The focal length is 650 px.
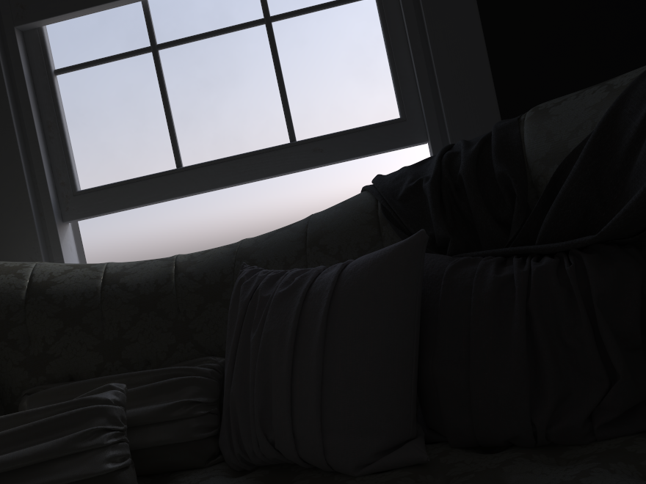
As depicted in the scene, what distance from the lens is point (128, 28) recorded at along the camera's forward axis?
2403mm

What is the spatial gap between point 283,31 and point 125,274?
3.53ft

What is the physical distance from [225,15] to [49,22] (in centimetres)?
64

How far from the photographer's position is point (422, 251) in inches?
52.8

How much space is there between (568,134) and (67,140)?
5.85 feet

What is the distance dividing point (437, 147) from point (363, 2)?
1.93 ft

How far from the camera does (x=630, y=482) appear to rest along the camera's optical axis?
0.96m

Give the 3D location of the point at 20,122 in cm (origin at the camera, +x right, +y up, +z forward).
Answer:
(-110, 44, 238)

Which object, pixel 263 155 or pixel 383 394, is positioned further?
pixel 263 155

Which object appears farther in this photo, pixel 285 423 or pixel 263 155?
pixel 263 155

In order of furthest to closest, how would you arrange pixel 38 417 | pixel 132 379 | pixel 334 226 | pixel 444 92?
pixel 444 92
pixel 334 226
pixel 132 379
pixel 38 417

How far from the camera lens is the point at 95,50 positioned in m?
2.42

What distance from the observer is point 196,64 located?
2380 millimetres

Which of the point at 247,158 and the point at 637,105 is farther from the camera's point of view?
the point at 247,158

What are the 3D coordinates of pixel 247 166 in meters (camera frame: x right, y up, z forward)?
(-0.27, 0.27, 2.34)

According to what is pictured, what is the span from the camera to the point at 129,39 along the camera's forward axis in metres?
2.40

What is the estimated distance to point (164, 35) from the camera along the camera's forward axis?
239cm

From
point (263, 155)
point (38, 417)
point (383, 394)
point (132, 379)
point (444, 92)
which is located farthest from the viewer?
point (263, 155)

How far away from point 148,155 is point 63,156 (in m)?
0.31

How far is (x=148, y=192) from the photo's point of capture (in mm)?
2371

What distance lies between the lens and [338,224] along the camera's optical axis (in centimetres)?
173

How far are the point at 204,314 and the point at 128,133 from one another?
1.00 m

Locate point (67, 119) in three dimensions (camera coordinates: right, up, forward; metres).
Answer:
(-0.95, 0.45, 2.43)
